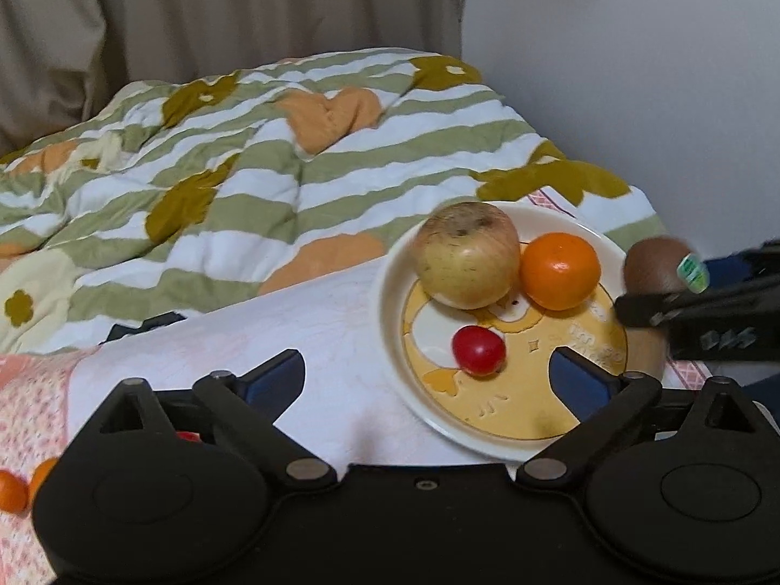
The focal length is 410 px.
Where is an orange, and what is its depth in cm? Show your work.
Pixel: (561, 271)
Edges: (555, 232), (565, 309)
Size in pixels = √((565 − 555)² + (309 − 232)²) = 78 px
Physical size ≈ 5.4 cm
Depth = focal length × physical size ÷ size in pixels = 410 × 5.4 ÷ 78 = 28.4 cm
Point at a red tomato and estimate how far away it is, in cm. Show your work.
Pixel: (480, 352)
Edges: (454, 334), (500, 366)
Size in pixels = √((500 − 454)² + (366 − 334)²) = 56 px
Physical size ≈ 3.5 cm
Depth = focal length × physical size ÷ size in pixels = 410 × 3.5 ÷ 56 = 25.6 cm
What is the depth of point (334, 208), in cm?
63.0
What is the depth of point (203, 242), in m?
0.497
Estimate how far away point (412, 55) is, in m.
1.032
